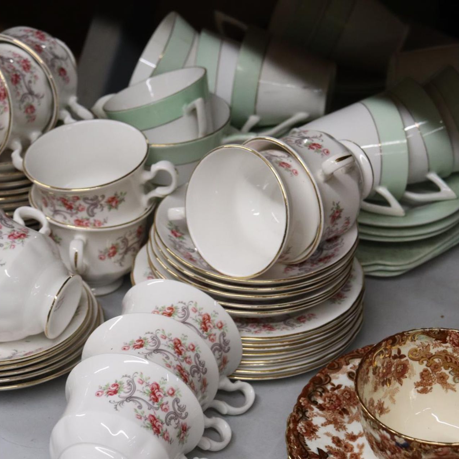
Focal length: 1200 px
Operator: Give me a length estimate for the white teacup at x=165, y=352. Measure in cm.
Robot: 10.5
Operator: How far back from the lens is the white teacup at x=165, y=352, in cm?
Robot: 73.9
Operator: Tell me how far into the scene the floral saucer at x=272, y=275 sits, measured from the camera. Measure in cm.
Robot: 81.5
Operator: The mint green saucer at x=427, y=208 to the cup rim at x=435, y=442, how far, in cm?
Robot: 30.8
